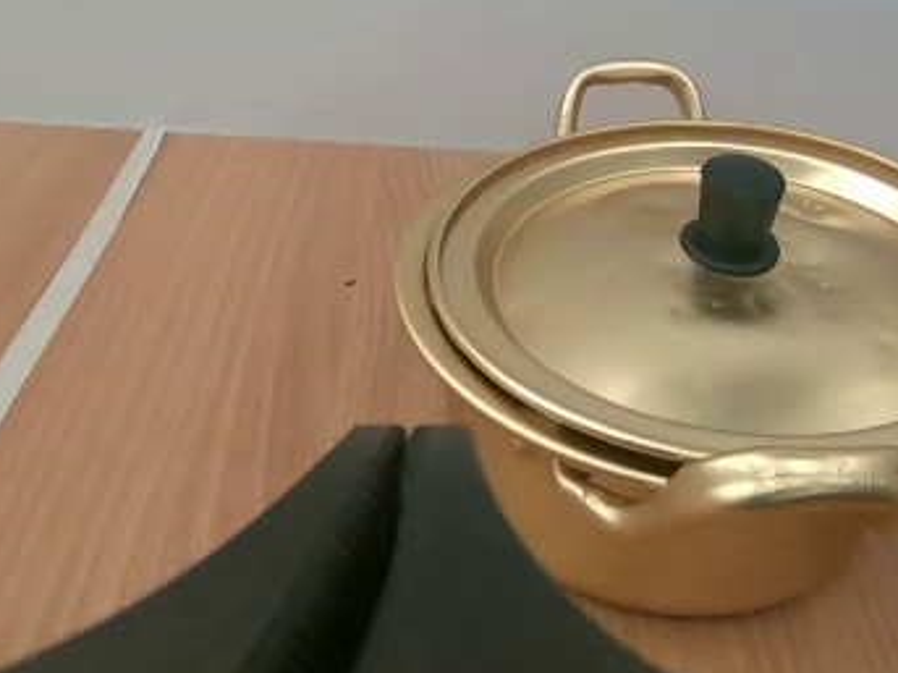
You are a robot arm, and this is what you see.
Operator: In an upside-down mirrored copy of this picture, flipped only top to bottom, which half holds the black knob: right or left?
Robot: Right.
Operator: Turning the image 90 degrees clockwise, in which half would the gold pot at x=713, y=553 land, top or bottom?
Robot: Bottom.
